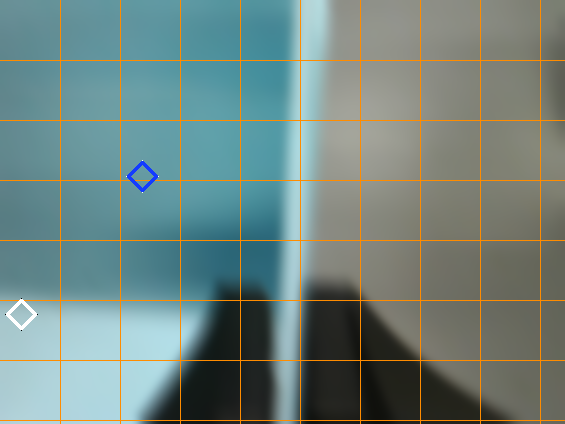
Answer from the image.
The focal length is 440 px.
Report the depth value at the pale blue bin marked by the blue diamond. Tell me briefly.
I'd estimate 20.3 cm.
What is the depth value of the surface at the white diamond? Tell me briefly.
About 21.1 cm from the camera.
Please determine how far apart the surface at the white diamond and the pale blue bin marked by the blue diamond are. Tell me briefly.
About 9.0 cm.
